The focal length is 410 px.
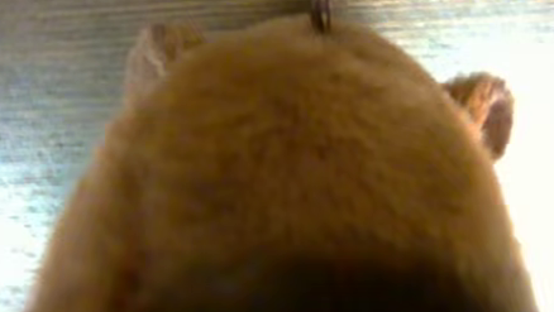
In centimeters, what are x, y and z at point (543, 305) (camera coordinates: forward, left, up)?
(15.2, -10.3, -5.8)

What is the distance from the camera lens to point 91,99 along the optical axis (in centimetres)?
11.6

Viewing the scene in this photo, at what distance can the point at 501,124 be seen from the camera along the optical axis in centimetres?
11.5

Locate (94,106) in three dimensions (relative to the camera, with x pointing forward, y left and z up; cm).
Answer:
(11.7, 5.0, 1.4)

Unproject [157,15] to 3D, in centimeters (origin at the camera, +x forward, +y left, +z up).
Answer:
(10.6, 3.0, 3.6)

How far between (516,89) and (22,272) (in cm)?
16.8

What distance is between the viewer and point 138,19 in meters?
0.11

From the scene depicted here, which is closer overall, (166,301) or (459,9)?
(166,301)

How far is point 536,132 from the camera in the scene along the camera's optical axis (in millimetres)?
120

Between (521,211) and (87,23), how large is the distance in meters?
0.14

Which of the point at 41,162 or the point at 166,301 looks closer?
the point at 166,301

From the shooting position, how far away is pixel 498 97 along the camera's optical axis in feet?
0.36

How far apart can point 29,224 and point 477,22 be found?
0.480ft

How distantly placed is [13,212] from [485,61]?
0.15 metres

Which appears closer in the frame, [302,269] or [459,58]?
[302,269]

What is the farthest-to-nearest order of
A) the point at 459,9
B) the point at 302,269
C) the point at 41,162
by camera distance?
1. the point at 41,162
2. the point at 459,9
3. the point at 302,269

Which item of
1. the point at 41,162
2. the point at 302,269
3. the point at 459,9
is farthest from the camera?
the point at 41,162

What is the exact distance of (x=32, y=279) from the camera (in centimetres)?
14.5

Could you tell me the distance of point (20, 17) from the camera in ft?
0.35

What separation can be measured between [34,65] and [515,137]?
0.14 m

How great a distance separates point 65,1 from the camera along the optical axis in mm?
105

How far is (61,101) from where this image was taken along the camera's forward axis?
0.12 metres
